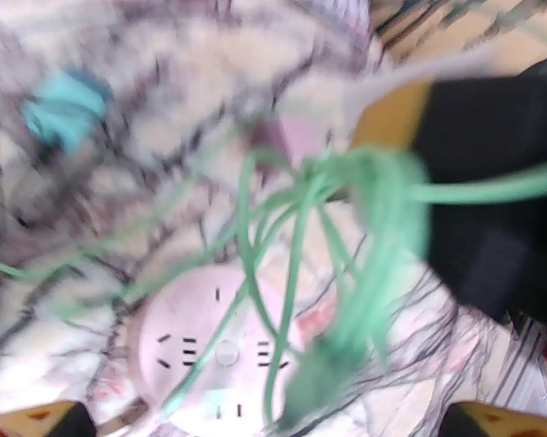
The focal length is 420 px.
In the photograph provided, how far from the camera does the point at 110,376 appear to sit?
206 mm

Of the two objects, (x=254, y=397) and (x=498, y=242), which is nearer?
(x=498, y=242)

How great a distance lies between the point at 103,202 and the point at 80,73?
0.08 meters

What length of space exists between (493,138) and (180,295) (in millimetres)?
178

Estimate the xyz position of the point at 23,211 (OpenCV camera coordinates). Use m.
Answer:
(-0.145, -0.005, 0.207)

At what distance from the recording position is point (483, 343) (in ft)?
1.34

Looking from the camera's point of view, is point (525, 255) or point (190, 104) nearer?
point (525, 255)

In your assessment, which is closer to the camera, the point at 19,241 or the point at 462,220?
the point at 462,220

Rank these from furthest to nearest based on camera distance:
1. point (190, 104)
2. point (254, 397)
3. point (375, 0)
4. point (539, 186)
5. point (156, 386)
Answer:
point (375, 0) → point (190, 104) → point (254, 397) → point (156, 386) → point (539, 186)

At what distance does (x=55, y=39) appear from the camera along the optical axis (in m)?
0.25

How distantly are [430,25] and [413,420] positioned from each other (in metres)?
0.47

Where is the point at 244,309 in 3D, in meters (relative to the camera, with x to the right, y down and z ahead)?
(-0.017, 0.052, 0.234)

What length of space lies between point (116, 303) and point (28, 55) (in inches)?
7.28

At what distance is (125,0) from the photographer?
0.29 m

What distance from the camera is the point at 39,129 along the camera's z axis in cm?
21.7

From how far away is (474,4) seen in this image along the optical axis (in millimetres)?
423

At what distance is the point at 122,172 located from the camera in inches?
9.85

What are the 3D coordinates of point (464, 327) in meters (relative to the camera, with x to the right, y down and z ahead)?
(0.205, 0.116, 0.394)

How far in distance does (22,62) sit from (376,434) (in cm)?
38.7

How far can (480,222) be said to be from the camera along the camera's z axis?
8.1cm

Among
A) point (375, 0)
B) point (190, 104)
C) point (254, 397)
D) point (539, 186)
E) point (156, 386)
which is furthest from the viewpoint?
point (375, 0)

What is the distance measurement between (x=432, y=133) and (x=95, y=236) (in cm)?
20.1

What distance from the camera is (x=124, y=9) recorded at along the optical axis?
0.956 feet
